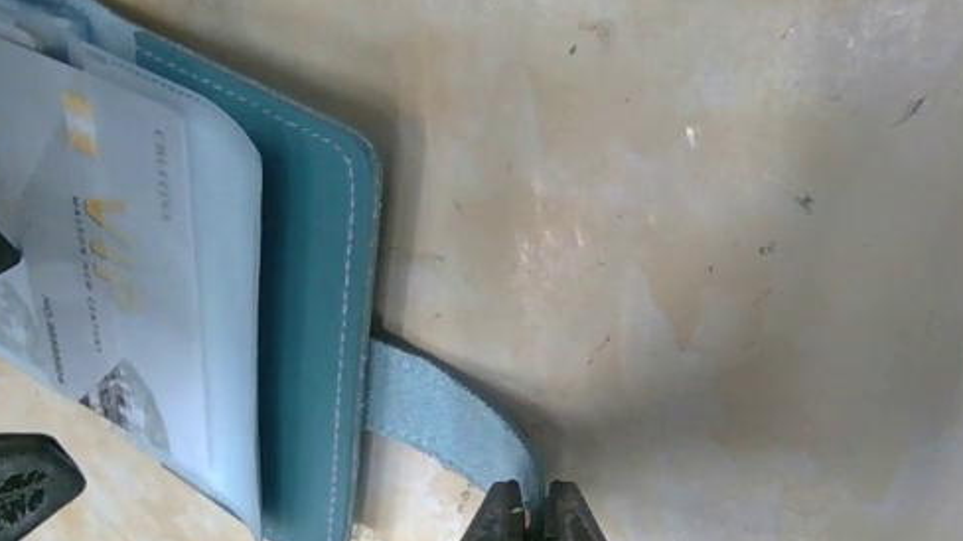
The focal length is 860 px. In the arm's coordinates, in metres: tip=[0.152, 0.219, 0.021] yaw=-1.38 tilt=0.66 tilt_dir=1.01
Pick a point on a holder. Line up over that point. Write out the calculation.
Holder: pixel (318, 275)
Where the gripper would land: (569, 468)
Gap right in the image ≈ -0.047 m
Gap up in the image ≈ 0.031 m
Image right, in the arm's axes = (cos(yaw), sin(yaw)) = (cos(-1.38), sin(-1.38)) = (0.190, -0.982)
Image up, in the arm's axes = (-sin(yaw), cos(yaw)) = (0.982, 0.190)
Move = gap right × image right + gap up × image up = -0.047 × (0.190, -0.982) + 0.031 × (0.982, 0.190) = (0.022, 0.052) m
Target = tip + move = (0.152, 0.219) + (0.022, 0.052) = (0.174, 0.271) m
Distance to move = √(0.022² + 0.052²) = 0.056 m
Lined up already (within 0.02 m)? 0.056 ≥ 0.02, so no
